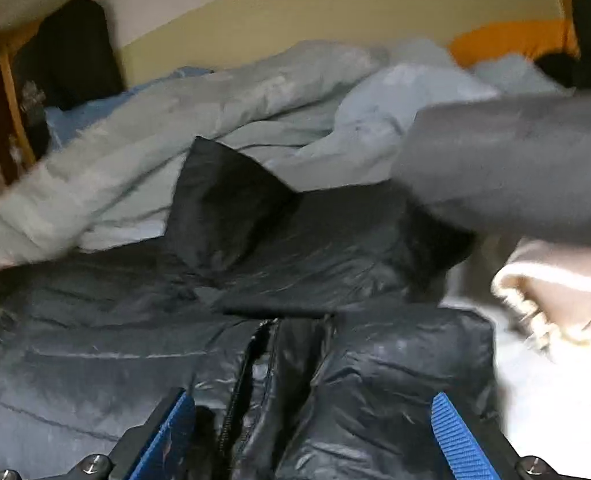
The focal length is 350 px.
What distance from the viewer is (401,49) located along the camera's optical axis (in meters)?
0.67

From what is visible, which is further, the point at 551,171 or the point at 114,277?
the point at 114,277

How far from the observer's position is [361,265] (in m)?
0.20

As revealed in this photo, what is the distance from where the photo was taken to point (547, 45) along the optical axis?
59.4 centimetres

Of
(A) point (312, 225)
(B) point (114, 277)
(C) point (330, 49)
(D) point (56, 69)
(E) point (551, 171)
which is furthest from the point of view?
(D) point (56, 69)

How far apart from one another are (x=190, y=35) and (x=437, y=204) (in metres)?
1.08

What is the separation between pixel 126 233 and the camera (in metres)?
0.61

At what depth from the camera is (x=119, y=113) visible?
77.5 centimetres

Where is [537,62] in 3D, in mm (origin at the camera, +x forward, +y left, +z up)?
(582, -517, 423)

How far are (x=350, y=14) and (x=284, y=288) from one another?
95.3 centimetres

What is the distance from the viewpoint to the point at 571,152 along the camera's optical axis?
11.5 centimetres

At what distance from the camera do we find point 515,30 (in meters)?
0.65

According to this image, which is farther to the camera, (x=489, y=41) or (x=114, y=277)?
(x=489, y=41)

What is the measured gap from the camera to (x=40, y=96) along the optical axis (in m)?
1.00

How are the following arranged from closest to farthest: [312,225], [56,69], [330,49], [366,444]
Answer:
1. [366,444]
2. [312,225]
3. [330,49]
4. [56,69]

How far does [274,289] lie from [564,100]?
0.22 meters

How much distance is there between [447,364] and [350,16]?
3.352ft

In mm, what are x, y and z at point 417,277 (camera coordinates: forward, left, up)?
(206, -74, -21)

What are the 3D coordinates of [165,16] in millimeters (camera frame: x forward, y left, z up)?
(929, 420, 740)

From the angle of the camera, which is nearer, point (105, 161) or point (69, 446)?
point (69, 446)

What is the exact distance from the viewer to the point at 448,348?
4.97 inches

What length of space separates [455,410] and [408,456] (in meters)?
0.02

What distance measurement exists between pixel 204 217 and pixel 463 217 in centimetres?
25.4
